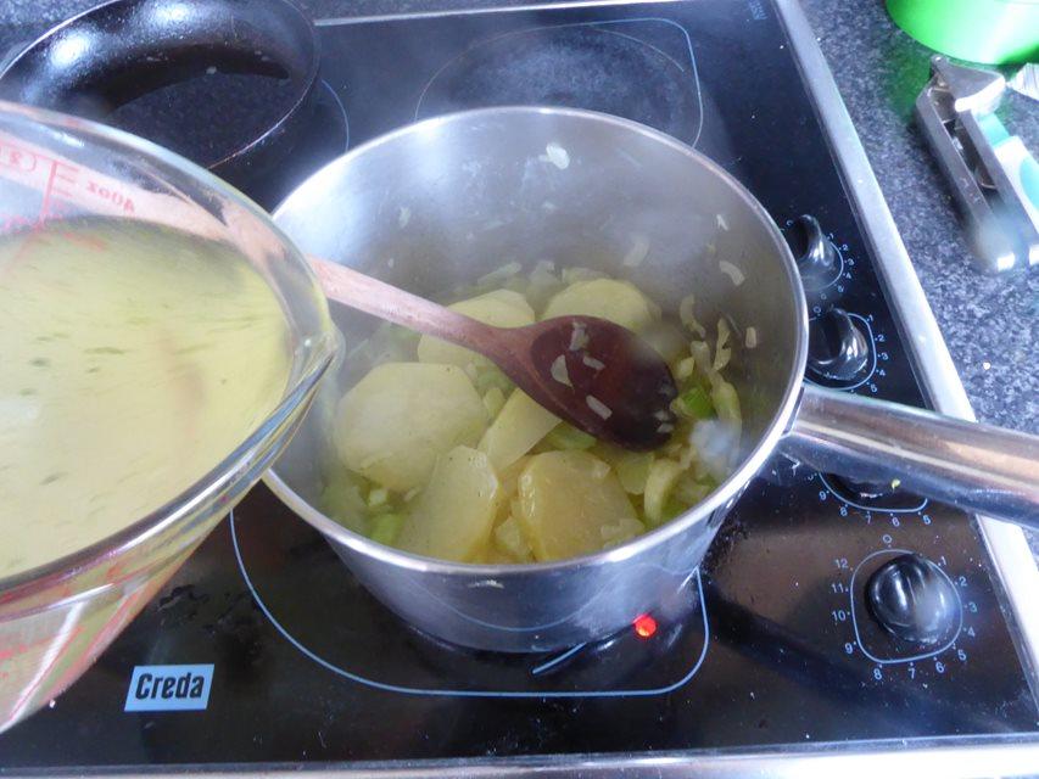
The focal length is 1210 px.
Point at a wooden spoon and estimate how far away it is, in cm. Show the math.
Location: (540, 359)
Endpoints: (313, 268), (671, 414)
Span in pixels = √((671 − 313)² + (414 − 268)²) = 387 px
Physical span ≈ 15.8 cm
Distance from the camera = focal length × physical span ÷ span in pixels = 1210 × 15.8 ÷ 387 = 49.4 cm
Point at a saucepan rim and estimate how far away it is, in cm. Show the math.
Location: (669, 526)
Endpoints: (409, 570), (727, 175)
Span in pixels = √((727 − 409)² + (570 − 175)²) = 507 px
Physical span ≈ 15.9 cm
Distance from the camera = focal length × physical span ÷ span in pixels = 1210 × 15.9 ÷ 507 = 37.9 cm
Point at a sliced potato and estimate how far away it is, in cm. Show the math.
Location: (406, 421)
Endpoints: (338, 450), (475, 391)
Span in pixels = √((475 − 338)² + (450 − 391)²) = 149 px
Physical span ≈ 6.1 cm
Distance from the camera = focal length × physical span ÷ span in pixels = 1210 × 6.1 ÷ 149 = 49.5 cm
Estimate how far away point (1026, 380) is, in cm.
48.0
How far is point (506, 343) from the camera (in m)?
0.489
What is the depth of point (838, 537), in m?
0.456
